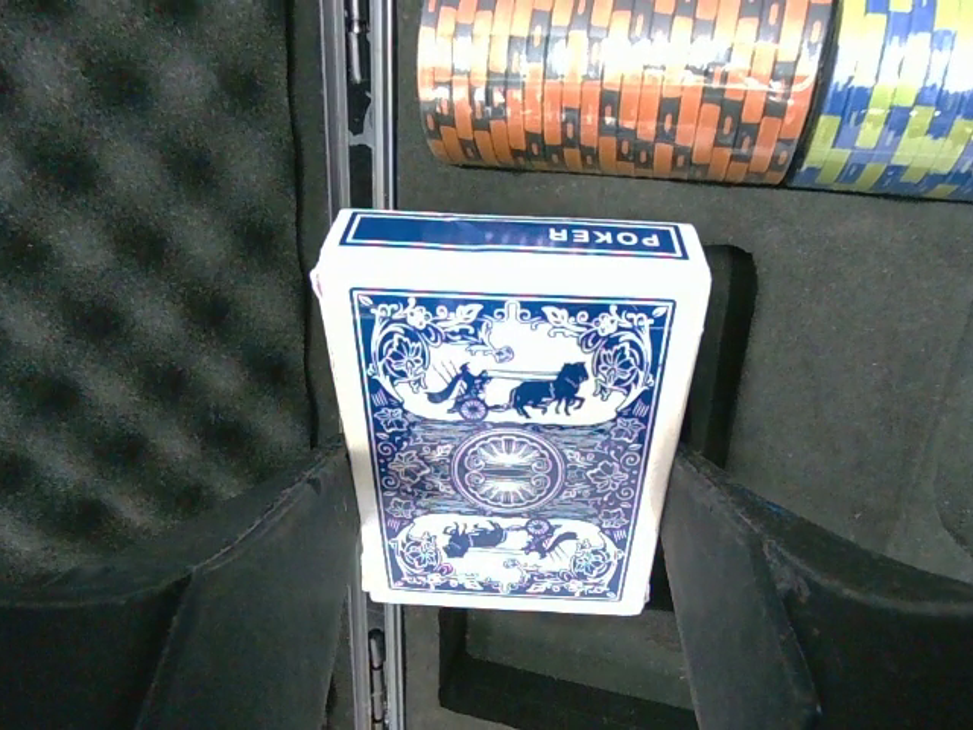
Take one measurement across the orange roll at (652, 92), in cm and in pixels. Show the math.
Actual span ≈ 6.8 cm
Endpoints: (418, 92), (814, 92)
Apparent span = 814 - 418 = 396 px
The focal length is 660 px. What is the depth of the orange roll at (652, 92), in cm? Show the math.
Depth = focal length × actual span / apparent span = 660 × 6.8 / 396 = 11.3 cm
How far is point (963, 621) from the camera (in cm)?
4.4
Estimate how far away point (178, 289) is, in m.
0.15
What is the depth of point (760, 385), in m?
0.14
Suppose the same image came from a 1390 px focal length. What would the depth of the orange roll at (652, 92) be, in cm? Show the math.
Depth = focal length × actual span / apparent span = 1390 × 6.8 / 396 = 23.9 cm
